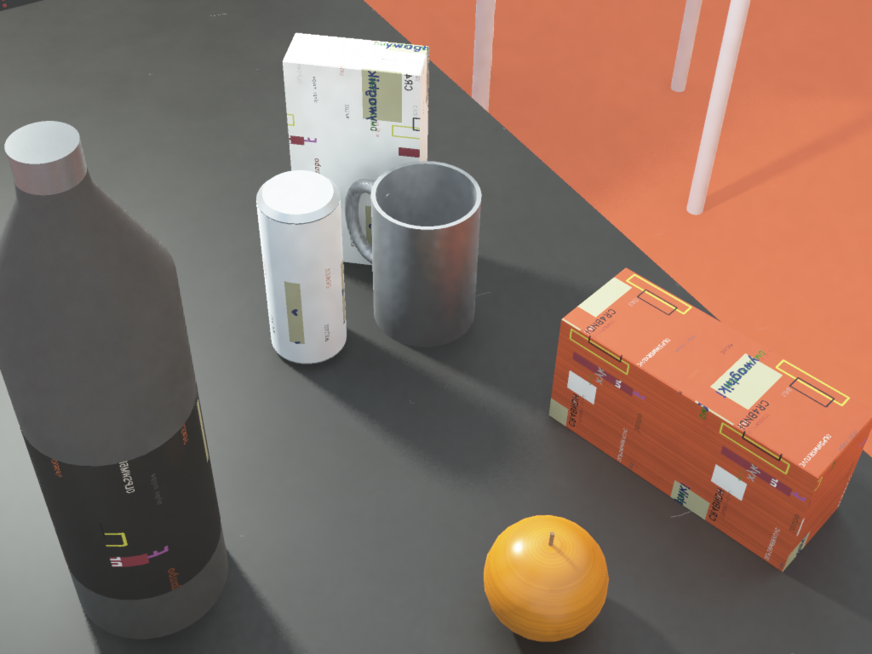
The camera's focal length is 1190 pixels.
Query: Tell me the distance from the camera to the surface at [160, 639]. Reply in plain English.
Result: Looks like 67.5 cm.
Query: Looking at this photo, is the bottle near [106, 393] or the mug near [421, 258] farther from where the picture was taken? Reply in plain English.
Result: The mug is further away.
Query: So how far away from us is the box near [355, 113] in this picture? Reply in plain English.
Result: Estimated at 81.1 cm.
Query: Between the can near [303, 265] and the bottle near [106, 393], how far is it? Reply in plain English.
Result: It comes to 24.5 cm.
